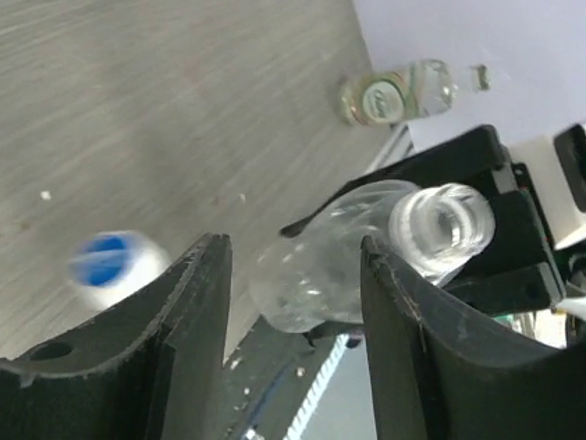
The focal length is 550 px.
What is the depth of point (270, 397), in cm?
47.6
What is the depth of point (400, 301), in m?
0.093
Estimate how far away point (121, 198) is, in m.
0.365
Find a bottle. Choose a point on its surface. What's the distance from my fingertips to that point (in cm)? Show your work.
Where the fingertips would meet: at (294, 244), depth ~ 14.9 cm
Bottle: at (423, 89), depth ~ 60.1 cm
Ahead = object depth - fingertip depth = 60.1 - 14.9 = 45.2 cm
Right of the fingertips ~ 13.2 cm
Down from the fingertips ~ -11.4 cm
Distance = sqrt(ahead**2 + right**2 + down**2) = sqrt(45.2**2 + 13.2**2 + (-11.4)**2) = 48.4 cm
